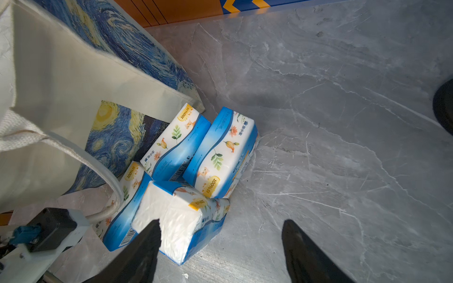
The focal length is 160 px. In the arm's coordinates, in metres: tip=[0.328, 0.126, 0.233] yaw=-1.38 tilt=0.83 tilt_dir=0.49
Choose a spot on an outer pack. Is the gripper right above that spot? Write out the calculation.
Outer pack: pixel (220, 151)
Spot straight below the gripper: (259, 205)
Gap right in the picture: about -0.046 m
Gap up in the picture: about 0.077 m
Picture right, in the arm's axes = (cos(yaw), sin(yaw)) = (cos(-1.38), sin(-1.38)) = (0.190, -0.982)
Picture up, in the arm's axes = (-sin(yaw), cos(yaw)) = (0.982, 0.190)
Move = gap right * picture right + gap up * picture up = -0.046 * (0.190, -0.982) + 0.077 * (0.982, 0.190) = (0.067, 0.060) m
New position = tip + move = (0.328, 0.126) + (0.067, 0.060) = (0.395, 0.186) m
Length of the move = sqrt(0.067^2 + 0.060^2) = 0.090 m
Lined up (within 0.02 m)? 0.090 >= 0.02, so no
